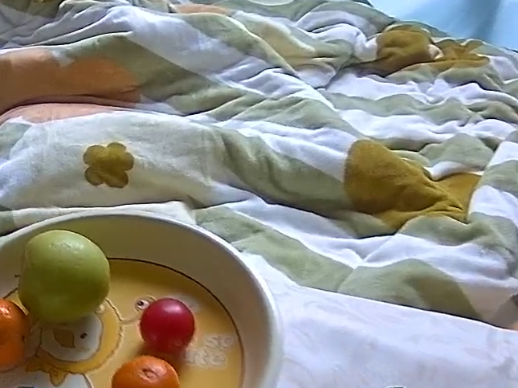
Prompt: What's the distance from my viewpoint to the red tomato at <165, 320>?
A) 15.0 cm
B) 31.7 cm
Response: B) 31.7 cm

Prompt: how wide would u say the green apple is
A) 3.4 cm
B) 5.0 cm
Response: B) 5.0 cm

